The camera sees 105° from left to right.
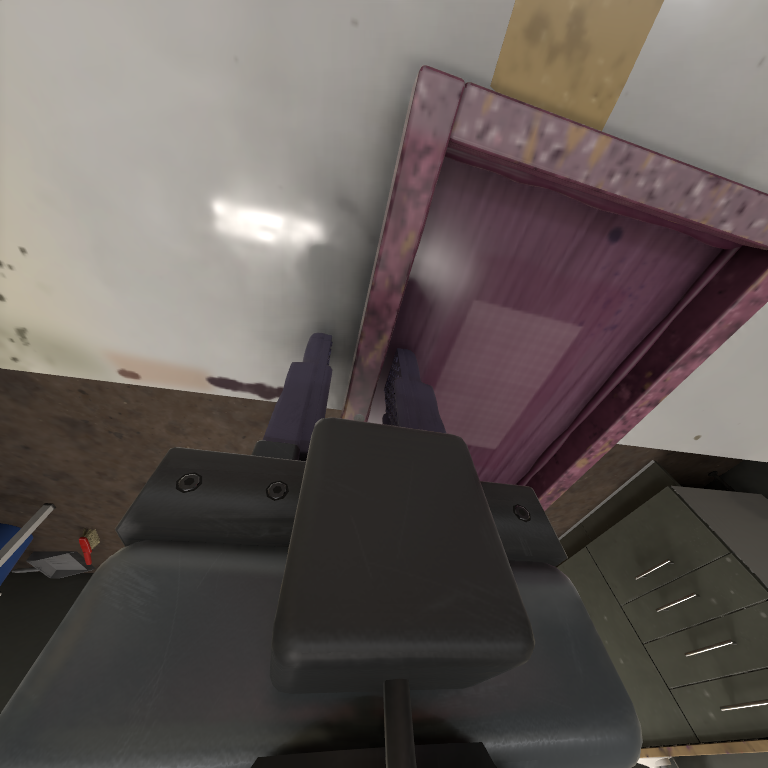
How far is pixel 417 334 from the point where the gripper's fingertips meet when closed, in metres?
0.034

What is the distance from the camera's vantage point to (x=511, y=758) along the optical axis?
4.2 cm

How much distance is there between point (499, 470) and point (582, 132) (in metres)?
0.193

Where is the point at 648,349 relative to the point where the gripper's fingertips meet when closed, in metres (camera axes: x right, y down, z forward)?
(0.149, -0.007, -0.007)

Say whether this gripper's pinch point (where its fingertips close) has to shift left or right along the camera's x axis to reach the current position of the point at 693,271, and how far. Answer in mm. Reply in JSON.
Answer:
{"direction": "right", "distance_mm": 153}

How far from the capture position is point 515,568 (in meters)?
0.063

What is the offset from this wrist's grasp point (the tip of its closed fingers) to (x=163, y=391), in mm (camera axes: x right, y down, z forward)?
(-761, 38, 865)

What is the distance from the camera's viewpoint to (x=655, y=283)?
0.135 metres

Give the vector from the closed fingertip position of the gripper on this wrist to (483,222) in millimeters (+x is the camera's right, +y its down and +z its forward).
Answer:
(54, -55, -38)

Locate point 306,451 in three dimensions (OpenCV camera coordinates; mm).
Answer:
(-23, 20, 87)

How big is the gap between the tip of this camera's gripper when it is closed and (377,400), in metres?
0.029

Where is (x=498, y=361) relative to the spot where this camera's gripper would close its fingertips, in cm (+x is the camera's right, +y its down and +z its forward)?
(7.6, -0.1, 0.2)

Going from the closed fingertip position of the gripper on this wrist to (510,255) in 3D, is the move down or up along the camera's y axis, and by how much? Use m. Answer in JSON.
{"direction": "up", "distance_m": 0.045}

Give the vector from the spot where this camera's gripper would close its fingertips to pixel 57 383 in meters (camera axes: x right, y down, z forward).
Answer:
(-1.081, 0.010, 0.819)

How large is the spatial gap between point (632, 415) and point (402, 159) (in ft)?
0.551

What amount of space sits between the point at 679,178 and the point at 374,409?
0.512 ft

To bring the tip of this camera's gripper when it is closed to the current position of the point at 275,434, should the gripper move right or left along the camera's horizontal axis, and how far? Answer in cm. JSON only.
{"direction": "left", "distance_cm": 2.0}

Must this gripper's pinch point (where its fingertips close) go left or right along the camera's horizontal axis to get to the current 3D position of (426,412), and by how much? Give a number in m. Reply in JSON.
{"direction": "right", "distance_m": 0.030}

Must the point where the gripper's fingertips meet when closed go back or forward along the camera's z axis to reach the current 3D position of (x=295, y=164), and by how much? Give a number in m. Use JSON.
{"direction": "back", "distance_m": 0.045}

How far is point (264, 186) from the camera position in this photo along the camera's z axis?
0.379ft
